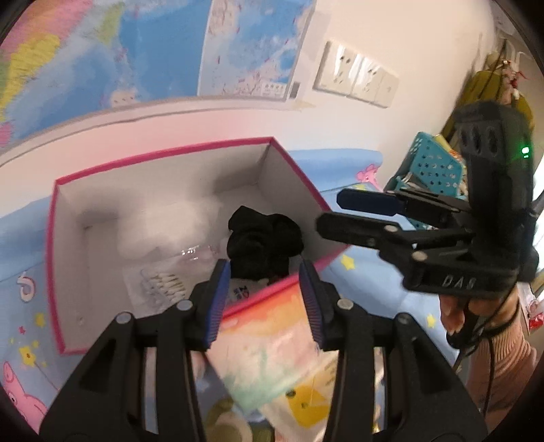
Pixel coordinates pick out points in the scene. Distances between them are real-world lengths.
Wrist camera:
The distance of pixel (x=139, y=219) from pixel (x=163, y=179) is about seven centimetres.
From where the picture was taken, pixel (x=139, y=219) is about twenty-four centimetres away.
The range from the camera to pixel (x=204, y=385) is fifteen centimetres.
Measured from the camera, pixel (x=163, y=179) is twenty-three centimetres away.
